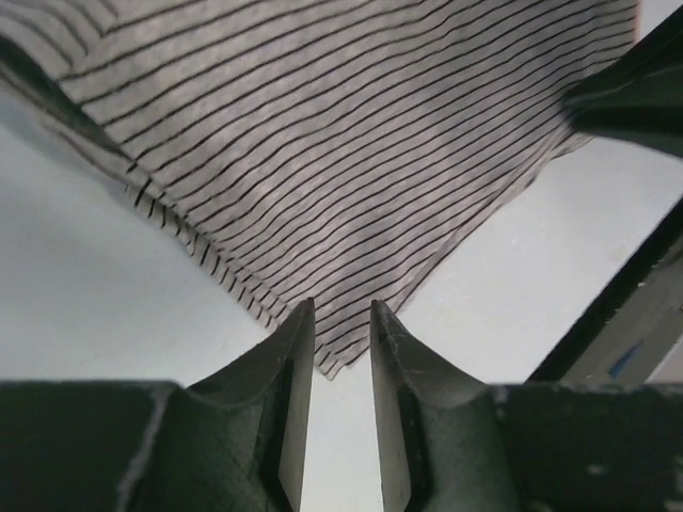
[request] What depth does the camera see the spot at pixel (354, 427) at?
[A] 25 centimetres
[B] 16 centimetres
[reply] A
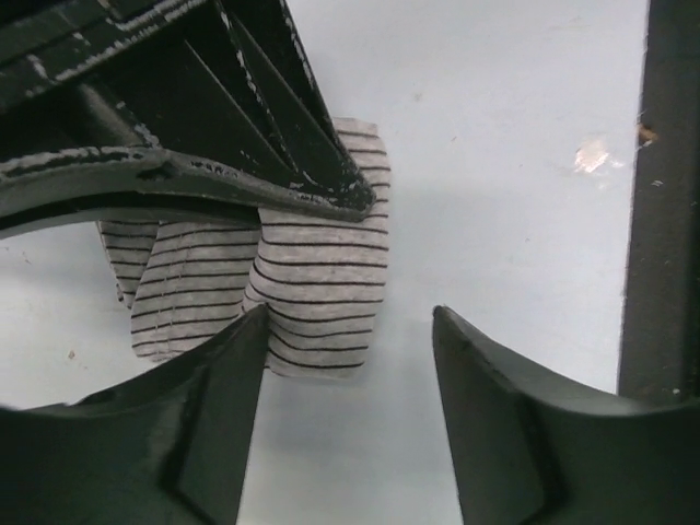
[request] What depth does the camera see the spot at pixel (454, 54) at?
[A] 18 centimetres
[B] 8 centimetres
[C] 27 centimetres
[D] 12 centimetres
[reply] A
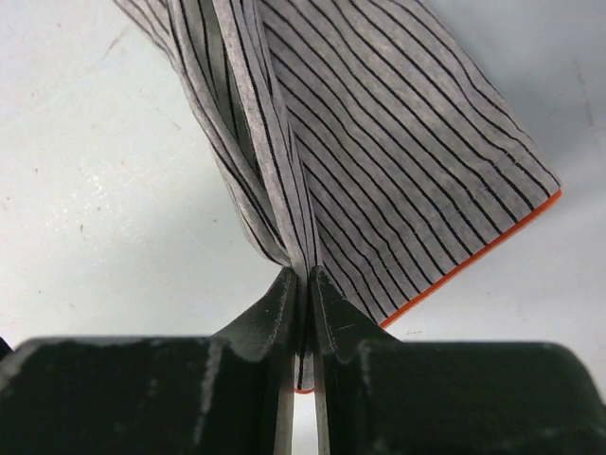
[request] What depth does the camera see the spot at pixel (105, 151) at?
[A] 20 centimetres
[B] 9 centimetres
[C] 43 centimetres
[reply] A
